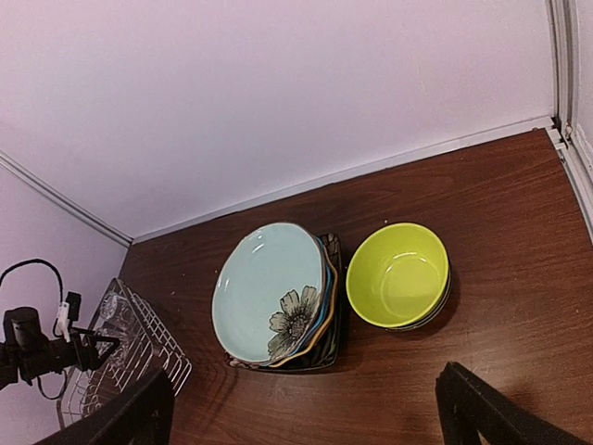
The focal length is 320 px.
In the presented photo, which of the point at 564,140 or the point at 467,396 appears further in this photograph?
the point at 564,140

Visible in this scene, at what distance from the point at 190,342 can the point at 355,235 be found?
0.359 meters

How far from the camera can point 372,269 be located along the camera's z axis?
0.351m

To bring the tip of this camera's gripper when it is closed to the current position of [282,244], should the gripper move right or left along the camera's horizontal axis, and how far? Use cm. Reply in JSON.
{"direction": "left", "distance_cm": 2.7}

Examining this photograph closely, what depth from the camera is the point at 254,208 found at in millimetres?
627

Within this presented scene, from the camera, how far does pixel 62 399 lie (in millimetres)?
602

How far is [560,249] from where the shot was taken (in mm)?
274

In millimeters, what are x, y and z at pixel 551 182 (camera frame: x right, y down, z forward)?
(322, -49, 313)

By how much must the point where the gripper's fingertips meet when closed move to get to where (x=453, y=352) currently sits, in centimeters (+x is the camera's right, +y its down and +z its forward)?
(16.5, 9.0, 20.3)

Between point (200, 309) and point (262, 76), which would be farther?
point (200, 309)

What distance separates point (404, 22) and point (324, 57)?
11.4cm

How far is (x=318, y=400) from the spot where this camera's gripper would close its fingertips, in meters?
0.311

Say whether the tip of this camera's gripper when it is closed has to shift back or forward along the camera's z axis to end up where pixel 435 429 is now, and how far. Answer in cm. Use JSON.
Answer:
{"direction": "forward", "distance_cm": 16.8}

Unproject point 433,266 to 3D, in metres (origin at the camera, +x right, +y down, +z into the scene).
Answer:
(0.145, 0.050, 0.321)

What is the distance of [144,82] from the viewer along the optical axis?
42.9 cm

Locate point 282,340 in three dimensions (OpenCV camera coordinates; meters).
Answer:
(-0.023, 0.146, 0.362)

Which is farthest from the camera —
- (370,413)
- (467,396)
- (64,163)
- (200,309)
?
(64,163)

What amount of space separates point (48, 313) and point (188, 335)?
1.752ft

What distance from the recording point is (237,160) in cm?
56.9

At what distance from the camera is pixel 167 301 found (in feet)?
2.088

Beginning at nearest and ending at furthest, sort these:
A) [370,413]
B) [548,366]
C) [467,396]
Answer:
[467,396] → [548,366] → [370,413]

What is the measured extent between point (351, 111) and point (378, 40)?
0.123 meters

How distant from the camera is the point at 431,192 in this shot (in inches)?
16.43

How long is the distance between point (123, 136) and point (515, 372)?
0.722m

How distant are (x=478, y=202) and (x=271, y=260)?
0.956ft

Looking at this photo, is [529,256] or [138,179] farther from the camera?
[138,179]

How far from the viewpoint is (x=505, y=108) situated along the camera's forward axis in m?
0.380
